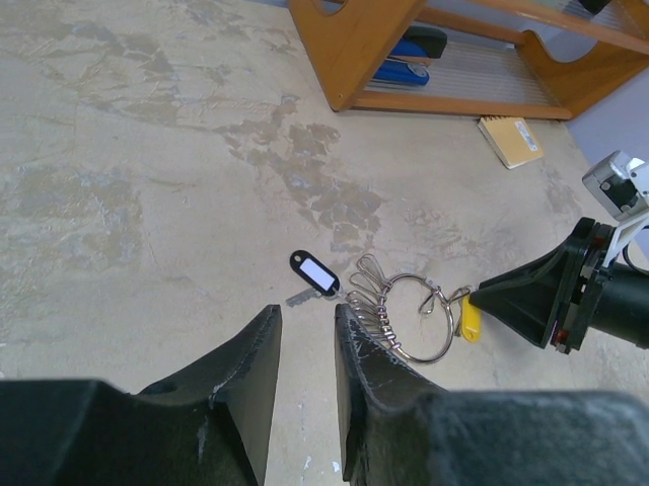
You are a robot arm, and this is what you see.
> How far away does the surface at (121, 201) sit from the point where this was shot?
Looks like 0.285 meters.
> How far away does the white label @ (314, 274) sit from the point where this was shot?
Looks like 0.331 meters.
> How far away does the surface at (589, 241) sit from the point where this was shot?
Looks like 0.296 meters.
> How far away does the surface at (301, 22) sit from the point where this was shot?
Looks like 0.452 meters.
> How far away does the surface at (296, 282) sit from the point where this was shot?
Looks like 0.323 meters.
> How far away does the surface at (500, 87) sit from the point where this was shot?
Looks like 0.631 meters.
